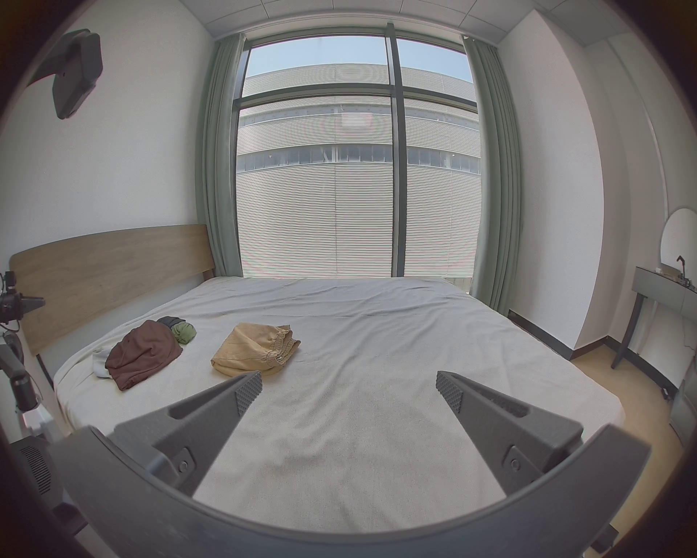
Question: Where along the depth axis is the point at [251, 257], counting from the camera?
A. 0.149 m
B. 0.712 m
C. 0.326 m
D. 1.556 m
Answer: D.

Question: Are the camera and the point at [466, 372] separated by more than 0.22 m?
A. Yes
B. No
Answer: A.

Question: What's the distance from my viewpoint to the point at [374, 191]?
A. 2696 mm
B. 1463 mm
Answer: B.

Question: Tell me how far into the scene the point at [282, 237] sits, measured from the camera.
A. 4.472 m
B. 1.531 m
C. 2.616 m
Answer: B.

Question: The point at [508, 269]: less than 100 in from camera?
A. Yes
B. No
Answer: A.

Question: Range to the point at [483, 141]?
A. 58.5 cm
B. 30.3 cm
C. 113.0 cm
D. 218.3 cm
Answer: C.

